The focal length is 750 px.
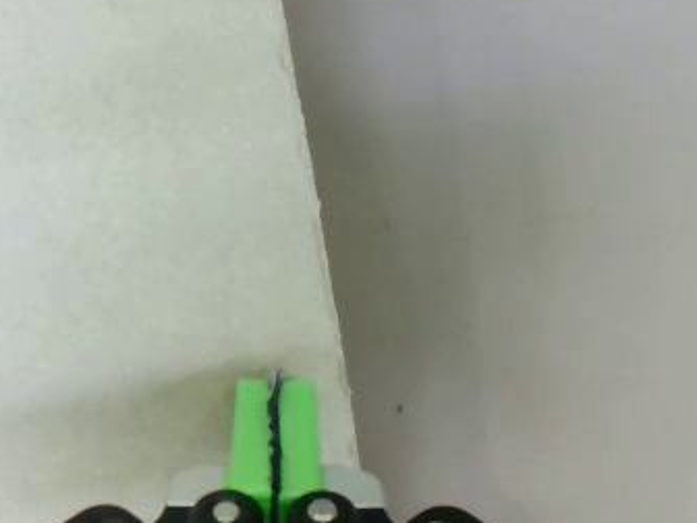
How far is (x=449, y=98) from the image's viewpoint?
204 millimetres

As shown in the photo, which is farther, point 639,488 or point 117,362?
point 639,488

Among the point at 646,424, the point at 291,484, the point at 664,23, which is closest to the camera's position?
the point at 291,484

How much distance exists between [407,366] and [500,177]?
65mm

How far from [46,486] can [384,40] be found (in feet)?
0.469

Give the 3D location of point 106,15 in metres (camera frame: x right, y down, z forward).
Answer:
(-0.041, -0.043, 0.118)

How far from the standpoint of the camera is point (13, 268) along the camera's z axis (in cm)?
12.6

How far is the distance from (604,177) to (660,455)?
0.105 meters

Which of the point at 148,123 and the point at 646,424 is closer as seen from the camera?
the point at 148,123

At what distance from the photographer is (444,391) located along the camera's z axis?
0.234m

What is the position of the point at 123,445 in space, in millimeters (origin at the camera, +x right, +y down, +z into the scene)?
(-44, 38, 141)

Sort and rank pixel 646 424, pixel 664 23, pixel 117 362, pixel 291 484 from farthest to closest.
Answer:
1. pixel 646 424
2. pixel 664 23
3. pixel 117 362
4. pixel 291 484

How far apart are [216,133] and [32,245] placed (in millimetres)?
40

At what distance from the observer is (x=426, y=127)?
207 mm

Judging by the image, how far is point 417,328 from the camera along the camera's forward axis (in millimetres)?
227

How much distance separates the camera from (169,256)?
0.133m

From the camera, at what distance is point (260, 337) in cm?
14.2

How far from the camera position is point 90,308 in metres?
0.132

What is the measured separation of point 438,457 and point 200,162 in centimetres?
15.2

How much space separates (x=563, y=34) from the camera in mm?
198

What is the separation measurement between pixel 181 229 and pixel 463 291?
4.46 inches

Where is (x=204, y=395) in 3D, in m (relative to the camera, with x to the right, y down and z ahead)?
(-0.028, 0.027, 0.142)

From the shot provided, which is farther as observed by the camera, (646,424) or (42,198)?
(646,424)
